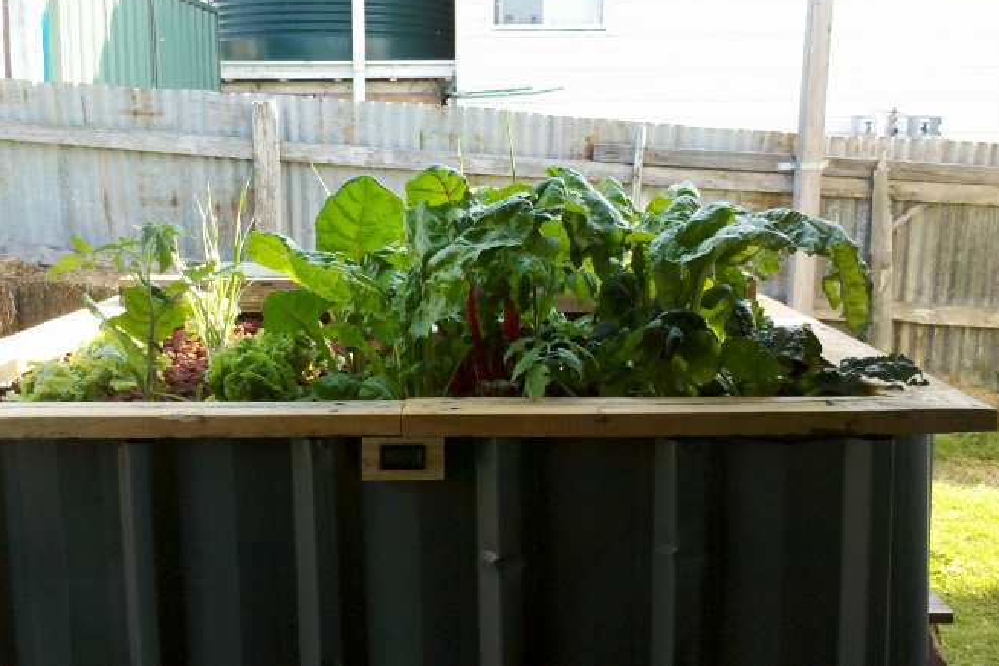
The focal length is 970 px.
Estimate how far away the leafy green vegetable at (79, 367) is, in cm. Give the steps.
Opposite edges: (5, 393), (139, 392)
Physical size ≈ 18.5 cm
Size in the image = sqrt((139 - 5)^2 + (393 - 392)^2) = 134 px
Distance = focal length * physical size / size in the image = 970 * 18.5 / 134 = 133.9 cm
